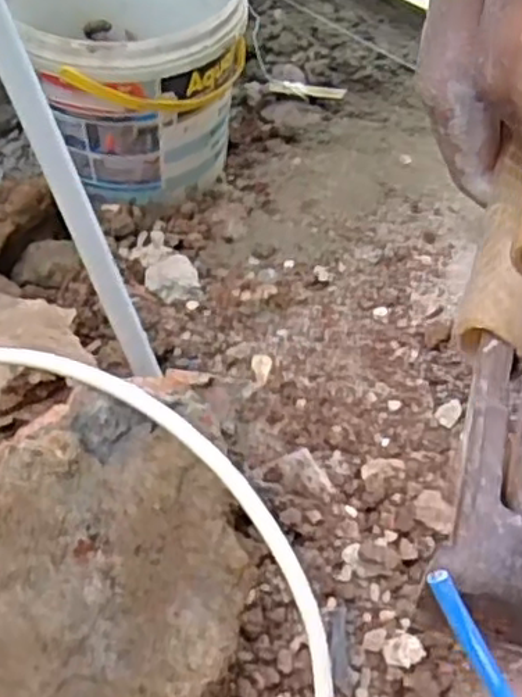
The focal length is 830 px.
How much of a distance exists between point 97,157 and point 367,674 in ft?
1.475

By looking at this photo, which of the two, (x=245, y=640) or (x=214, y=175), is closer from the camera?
(x=245, y=640)

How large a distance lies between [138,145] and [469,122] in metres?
0.525

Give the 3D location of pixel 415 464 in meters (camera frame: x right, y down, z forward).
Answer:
(0.107, 0.077, 0.575)

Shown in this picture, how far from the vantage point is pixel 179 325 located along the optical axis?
26.04 inches

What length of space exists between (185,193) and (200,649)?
1.426ft

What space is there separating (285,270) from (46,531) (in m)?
0.337

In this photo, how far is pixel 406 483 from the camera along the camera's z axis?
0.563 meters

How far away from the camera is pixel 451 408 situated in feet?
1.965

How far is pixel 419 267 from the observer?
27.66 inches

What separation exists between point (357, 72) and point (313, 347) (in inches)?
15.38

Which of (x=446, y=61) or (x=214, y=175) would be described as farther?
(x=214, y=175)

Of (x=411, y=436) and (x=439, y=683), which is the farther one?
(x=411, y=436)

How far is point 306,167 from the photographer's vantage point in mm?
802

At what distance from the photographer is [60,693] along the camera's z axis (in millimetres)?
431

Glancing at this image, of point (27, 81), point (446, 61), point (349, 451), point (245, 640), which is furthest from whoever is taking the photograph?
point (349, 451)

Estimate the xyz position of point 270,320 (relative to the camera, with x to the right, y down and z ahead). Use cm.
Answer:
(0.8, -2.5, 67.0)

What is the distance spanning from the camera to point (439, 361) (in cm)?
62.1

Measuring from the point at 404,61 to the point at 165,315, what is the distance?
0.424 metres

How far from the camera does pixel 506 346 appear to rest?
0.174 metres

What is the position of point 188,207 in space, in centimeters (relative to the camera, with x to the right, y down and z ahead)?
(-6.6, -13.0, 75.5)

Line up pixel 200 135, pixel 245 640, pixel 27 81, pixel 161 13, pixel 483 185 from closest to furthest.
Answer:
pixel 483 185
pixel 27 81
pixel 245 640
pixel 200 135
pixel 161 13

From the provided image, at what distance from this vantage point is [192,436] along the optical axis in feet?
1.414
